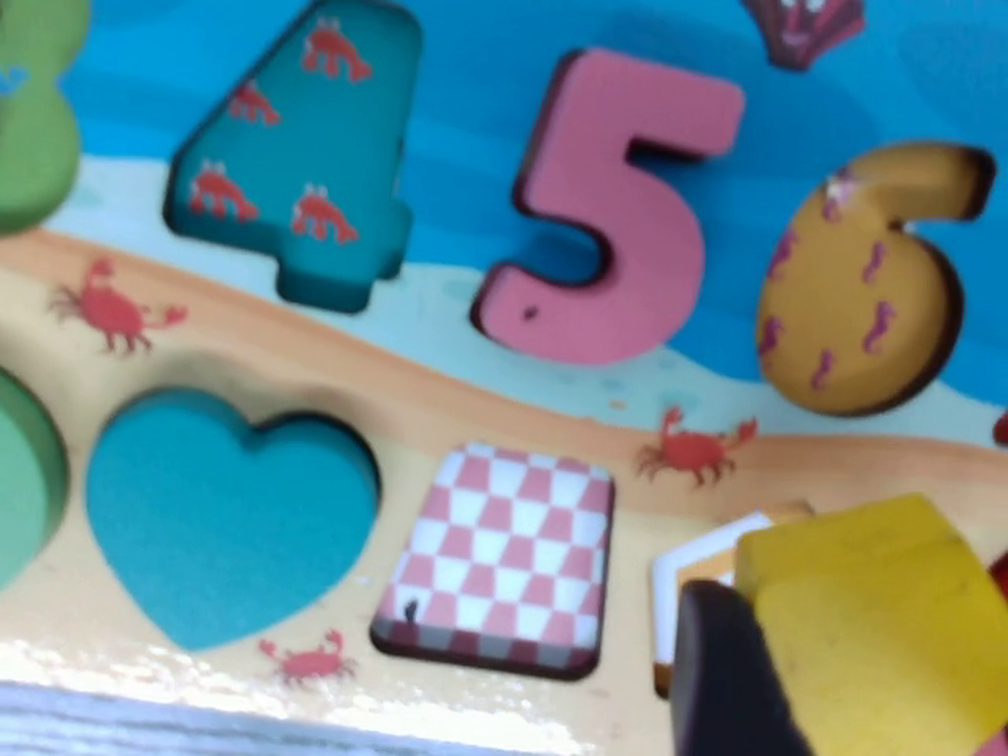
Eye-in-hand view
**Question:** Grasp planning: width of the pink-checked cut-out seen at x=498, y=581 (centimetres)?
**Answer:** Roughly 2.8 cm.

